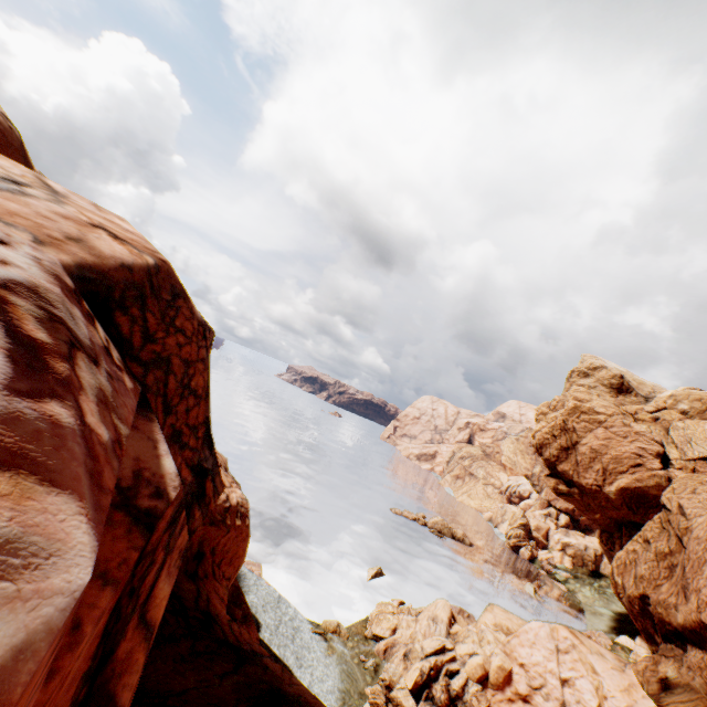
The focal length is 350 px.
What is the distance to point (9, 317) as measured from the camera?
293 cm

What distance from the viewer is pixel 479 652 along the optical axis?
28766 millimetres

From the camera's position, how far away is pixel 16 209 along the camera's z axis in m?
5.25

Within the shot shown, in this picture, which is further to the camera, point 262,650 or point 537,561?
point 537,561

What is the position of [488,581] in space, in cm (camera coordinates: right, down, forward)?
(2204, 3715, 5756)

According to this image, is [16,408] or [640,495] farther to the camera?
[640,495]

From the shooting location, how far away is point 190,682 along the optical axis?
7.80m

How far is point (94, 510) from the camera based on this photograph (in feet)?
6.73

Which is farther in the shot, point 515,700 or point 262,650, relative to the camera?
point 515,700

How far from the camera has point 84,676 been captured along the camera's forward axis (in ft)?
12.1

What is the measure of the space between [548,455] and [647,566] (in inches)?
1413

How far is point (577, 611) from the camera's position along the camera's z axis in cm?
5991

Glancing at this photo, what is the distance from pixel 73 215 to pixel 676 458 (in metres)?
62.3

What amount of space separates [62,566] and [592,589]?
92.8 m

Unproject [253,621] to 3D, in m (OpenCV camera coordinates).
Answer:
(-7.31, 19.60, 25.86)

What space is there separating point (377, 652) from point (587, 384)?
54.7m

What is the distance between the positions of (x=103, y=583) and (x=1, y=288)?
2.92 metres

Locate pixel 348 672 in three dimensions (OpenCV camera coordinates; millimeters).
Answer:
(-398, 25511, 28297)

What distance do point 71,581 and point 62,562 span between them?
0.10 meters

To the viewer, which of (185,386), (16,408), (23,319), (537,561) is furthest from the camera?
(537,561)

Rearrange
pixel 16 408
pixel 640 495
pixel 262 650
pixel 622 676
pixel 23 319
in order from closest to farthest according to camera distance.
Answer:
pixel 16 408 < pixel 23 319 < pixel 262 650 < pixel 622 676 < pixel 640 495

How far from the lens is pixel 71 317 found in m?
3.89

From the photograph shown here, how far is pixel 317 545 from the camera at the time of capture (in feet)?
155
